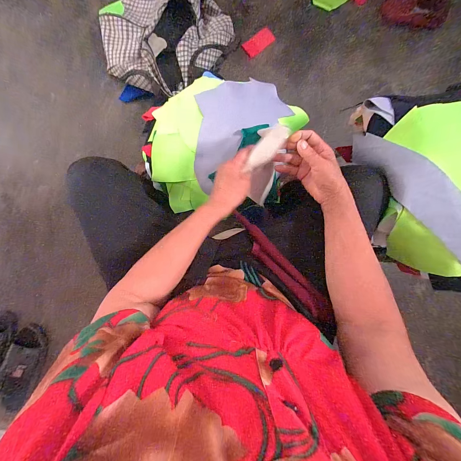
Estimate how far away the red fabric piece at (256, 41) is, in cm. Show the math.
Endpoints: (245, 53), (272, 32)
Real span ≈ 13.5 cm
Span in the image = √((272 − 245)² + (53 − 32)²) = 34 px
Focal length ≈ 230 px
Distance = focal length × real span / span in the image = 230 × 13.5 / 34 = 91.3 cm
